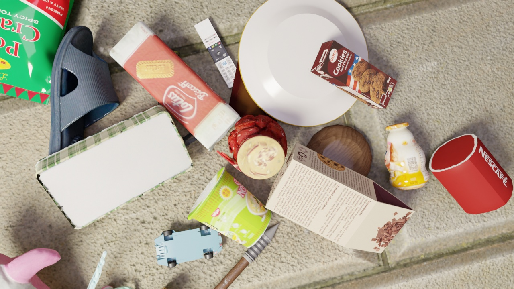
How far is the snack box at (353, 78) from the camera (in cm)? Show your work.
Edges: (318, 52), (391, 95)
Actual span ≈ 13.9 cm
Span in pixels = sqrt((391 - 318)^2 + (95 - 52)^2) = 85 px
Focal length ≈ 370 px
Depth = focal length * actual span / span in pixels = 370 * 13.9 / 85 = 60.5 cm
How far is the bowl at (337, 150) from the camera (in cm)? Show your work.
Edges: (311, 138), (370, 167)
Actual span ≈ 11.3 cm
Span in pixels = sqrt((370 - 311)^2 + (167 - 138)^2) = 66 px
Depth = focal length * actual span / span in pixels = 370 * 11.3 / 66 = 63.3 cm
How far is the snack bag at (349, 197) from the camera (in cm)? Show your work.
Edges: (278, 174), (396, 234)
Actual span ≈ 21.0 cm
Span in pixels = sqrt((396 - 278)^2 + (234 - 174)^2) = 132 px
Depth = focal length * actual span / span in pixels = 370 * 21.0 / 132 = 58.9 cm
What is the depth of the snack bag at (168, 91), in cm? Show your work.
Edges: (124, 36), (225, 134)
Actual span ≈ 22.9 cm
Span in pixels = sqrt((225 - 124)^2 + (134 - 36)^2) = 141 px
Depth = focal length * actual span / span in pixels = 370 * 22.9 / 141 = 60.1 cm
